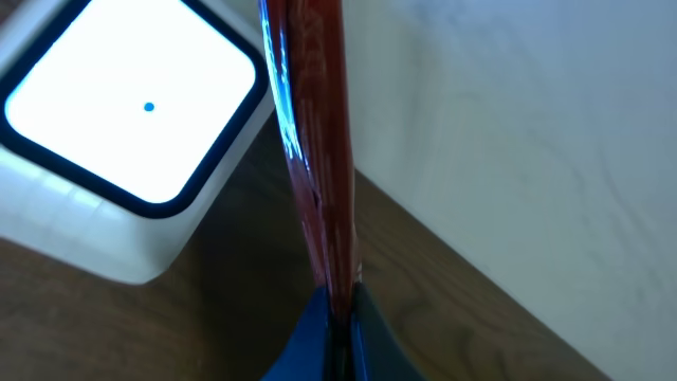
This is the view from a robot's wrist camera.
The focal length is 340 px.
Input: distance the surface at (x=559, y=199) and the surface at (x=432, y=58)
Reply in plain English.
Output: Somewhere around 14.5 centimetres.
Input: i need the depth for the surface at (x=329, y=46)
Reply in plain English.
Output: 7.7 centimetres or so.
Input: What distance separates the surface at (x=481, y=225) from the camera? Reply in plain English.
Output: It's 31.0 centimetres away.
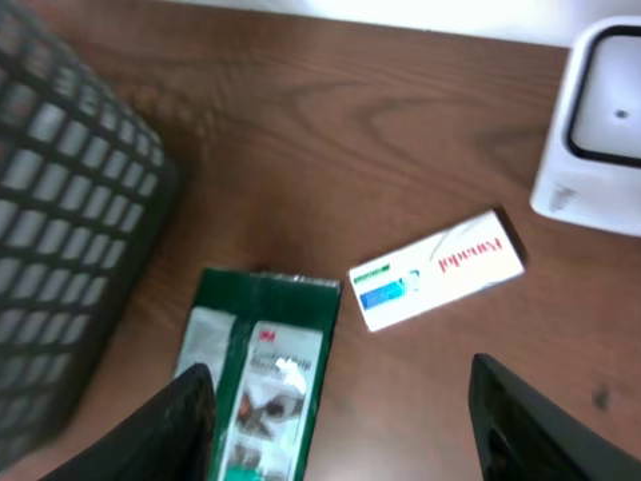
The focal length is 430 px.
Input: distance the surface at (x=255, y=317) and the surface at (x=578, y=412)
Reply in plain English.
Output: Somewhere around 25.4 centimetres.
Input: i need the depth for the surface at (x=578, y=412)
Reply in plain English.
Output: 29.2 centimetres or so.
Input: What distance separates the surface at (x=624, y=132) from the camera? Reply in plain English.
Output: It's 26.8 centimetres away.
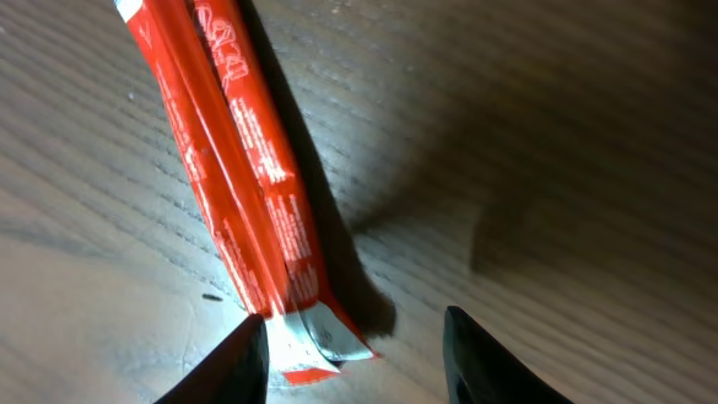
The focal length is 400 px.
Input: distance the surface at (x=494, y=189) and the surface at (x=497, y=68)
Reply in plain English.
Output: Somewhere around 3.0 centimetres.
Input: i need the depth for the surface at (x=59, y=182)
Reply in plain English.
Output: 12.5 centimetres or so.
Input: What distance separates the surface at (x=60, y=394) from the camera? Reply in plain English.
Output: It's 16.3 centimetres away.
